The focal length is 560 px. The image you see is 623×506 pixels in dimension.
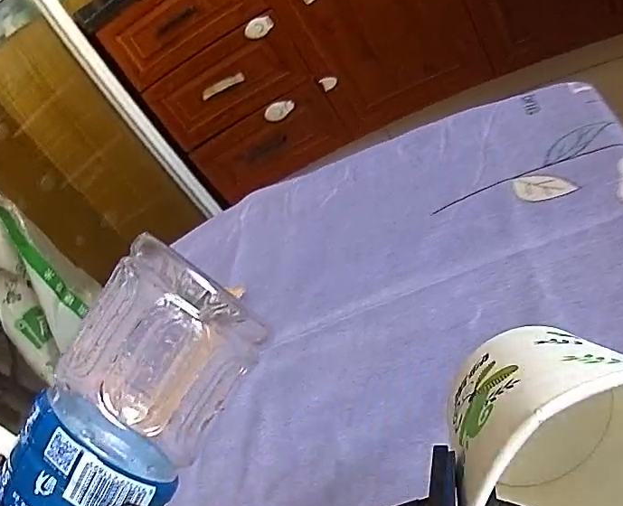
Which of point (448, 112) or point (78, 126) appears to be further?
point (448, 112)

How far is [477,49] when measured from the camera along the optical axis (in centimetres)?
127.1

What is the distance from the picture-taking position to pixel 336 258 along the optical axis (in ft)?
1.379

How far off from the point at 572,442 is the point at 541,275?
0.574ft

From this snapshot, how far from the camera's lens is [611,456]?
12.7 centimetres

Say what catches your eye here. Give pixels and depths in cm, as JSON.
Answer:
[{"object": "paper cup", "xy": [610, 456], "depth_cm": 12.8}]

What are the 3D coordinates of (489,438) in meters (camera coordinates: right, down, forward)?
(0.032, 0.034, 0.094)

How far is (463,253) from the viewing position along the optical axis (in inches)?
13.69

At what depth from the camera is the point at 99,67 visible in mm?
1299

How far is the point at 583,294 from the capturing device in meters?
0.272

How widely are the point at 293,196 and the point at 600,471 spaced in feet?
1.382

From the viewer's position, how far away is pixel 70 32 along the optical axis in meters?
1.231

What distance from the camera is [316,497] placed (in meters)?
0.282

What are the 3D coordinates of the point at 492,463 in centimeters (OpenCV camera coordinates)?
(3.0, 3.5, 8.5)

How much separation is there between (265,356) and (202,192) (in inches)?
48.14

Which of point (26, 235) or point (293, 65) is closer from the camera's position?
point (26, 235)

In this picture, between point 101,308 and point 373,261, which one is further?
point 373,261

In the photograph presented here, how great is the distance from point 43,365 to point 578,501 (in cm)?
132.7
